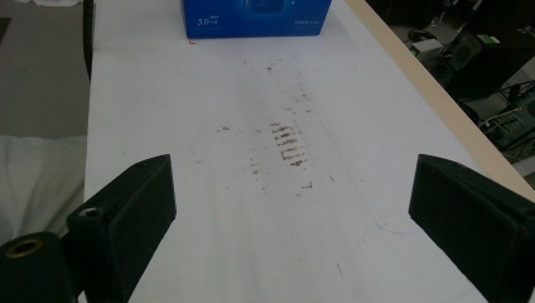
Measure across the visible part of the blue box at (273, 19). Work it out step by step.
Physical size ≈ 24.1 cm
Endpoints: (184, 19), (323, 19)
Size in the image = 323 − 184 = 139 px
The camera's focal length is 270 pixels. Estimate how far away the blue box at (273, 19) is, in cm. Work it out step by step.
Depth = focal length × physical size / size in the image = 270 × 24.1 / 139 = 46.8 cm
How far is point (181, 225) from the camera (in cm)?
28.3
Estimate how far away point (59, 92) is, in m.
1.195
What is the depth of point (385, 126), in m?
0.408
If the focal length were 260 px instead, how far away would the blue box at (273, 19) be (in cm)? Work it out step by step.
Depth = focal length × physical size / size in the image = 260 × 24.1 / 139 = 45.1 cm
